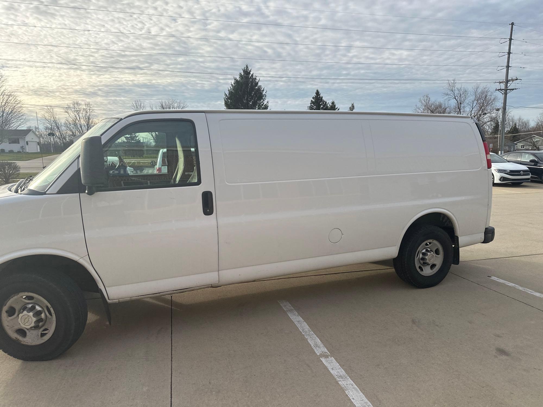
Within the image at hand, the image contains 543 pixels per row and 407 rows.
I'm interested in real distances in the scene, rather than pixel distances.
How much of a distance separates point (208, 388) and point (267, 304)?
64.5 inches

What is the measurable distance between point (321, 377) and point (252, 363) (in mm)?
605

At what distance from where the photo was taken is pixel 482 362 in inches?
126

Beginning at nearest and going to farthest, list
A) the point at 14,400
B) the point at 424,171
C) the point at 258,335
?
the point at 14,400
the point at 258,335
the point at 424,171

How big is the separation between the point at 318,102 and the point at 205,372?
183 feet

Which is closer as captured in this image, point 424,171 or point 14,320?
point 14,320

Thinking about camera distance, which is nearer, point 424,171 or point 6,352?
point 6,352

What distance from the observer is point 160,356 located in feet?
11.0

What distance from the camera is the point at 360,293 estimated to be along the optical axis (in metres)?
4.80

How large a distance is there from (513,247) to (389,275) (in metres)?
2.92

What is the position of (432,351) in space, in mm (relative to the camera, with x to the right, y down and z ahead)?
(1442, 1330, 3375)

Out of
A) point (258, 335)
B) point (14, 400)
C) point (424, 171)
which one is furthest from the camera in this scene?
point (424, 171)

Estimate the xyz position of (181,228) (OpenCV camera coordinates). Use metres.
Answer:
(-0.84, 0.23, 3.48)

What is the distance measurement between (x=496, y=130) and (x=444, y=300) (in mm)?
72318

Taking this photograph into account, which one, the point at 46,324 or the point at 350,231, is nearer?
the point at 46,324

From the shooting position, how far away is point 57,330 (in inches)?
128

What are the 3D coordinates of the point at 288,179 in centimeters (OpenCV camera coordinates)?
(18, -25, 384)

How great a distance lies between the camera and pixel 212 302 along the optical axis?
14.9ft

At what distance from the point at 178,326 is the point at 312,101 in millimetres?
55429

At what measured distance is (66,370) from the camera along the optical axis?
3.18 meters

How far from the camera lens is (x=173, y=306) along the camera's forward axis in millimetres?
4438

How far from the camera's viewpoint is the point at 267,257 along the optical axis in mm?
3889

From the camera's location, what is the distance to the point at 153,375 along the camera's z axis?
308 centimetres
